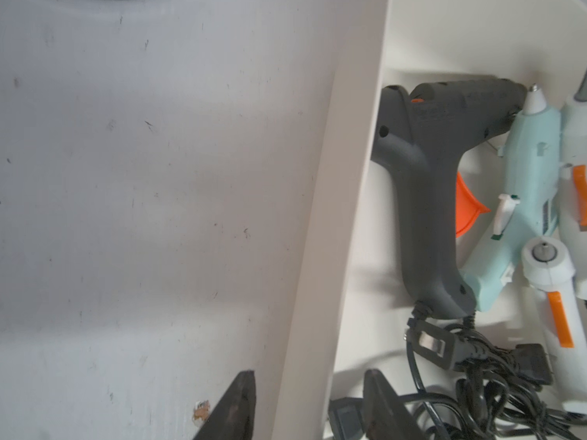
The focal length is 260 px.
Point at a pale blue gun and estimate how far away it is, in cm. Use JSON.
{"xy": [525, 218], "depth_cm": 18.1}
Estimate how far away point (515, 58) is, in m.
0.192
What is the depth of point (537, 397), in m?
0.177
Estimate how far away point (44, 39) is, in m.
0.137
